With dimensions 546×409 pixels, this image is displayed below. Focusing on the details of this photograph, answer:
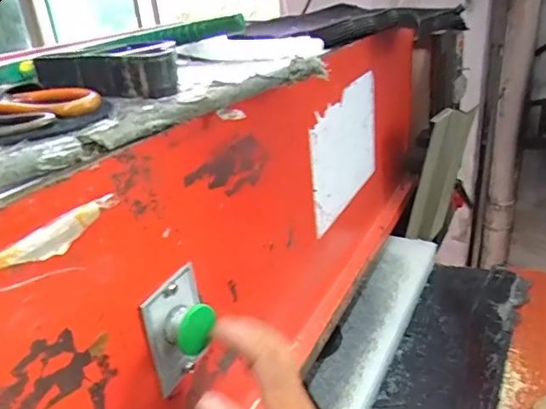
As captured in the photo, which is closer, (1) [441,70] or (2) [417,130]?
(1) [441,70]

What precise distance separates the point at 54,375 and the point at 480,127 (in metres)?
1.670

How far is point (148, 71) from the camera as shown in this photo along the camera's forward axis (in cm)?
37.6

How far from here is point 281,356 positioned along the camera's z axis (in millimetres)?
370

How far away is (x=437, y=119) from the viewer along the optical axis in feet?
2.777

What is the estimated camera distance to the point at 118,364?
348mm

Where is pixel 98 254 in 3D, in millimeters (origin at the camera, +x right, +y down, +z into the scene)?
(-110, 31, 322)

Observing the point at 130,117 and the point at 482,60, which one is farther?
the point at 482,60

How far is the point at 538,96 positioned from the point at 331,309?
1456 millimetres

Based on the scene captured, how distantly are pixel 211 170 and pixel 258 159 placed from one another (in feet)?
0.240

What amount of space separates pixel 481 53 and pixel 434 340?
1.075m

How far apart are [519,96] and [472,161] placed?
0.876 feet

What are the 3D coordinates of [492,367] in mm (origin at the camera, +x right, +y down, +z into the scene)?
(284, 212, 630)

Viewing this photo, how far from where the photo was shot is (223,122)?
1.321 ft

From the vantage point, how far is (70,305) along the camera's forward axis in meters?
0.306

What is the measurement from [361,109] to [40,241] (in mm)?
528

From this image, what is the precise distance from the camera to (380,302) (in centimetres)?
75.1

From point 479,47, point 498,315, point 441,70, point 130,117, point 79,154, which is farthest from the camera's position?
point 479,47

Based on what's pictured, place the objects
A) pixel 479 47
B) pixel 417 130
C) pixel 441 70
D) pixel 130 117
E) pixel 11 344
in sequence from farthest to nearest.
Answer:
1. pixel 479 47
2. pixel 417 130
3. pixel 441 70
4. pixel 130 117
5. pixel 11 344

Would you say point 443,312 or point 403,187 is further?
point 403,187

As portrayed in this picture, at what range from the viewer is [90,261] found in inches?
12.43

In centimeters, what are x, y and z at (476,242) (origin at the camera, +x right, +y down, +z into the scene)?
(83.0, 15.4, 198.6)

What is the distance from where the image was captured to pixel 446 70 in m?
0.956
